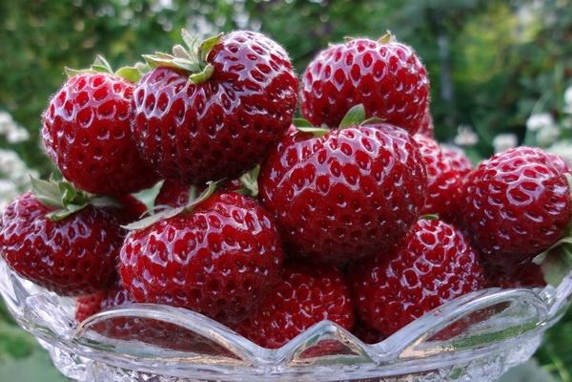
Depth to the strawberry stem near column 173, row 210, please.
23.3 centimetres
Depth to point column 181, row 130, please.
23.7 centimetres
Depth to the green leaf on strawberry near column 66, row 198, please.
26.0 centimetres
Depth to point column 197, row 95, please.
23.6 centimetres
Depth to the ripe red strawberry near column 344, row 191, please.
23.2 centimetres
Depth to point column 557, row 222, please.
24.7 centimetres
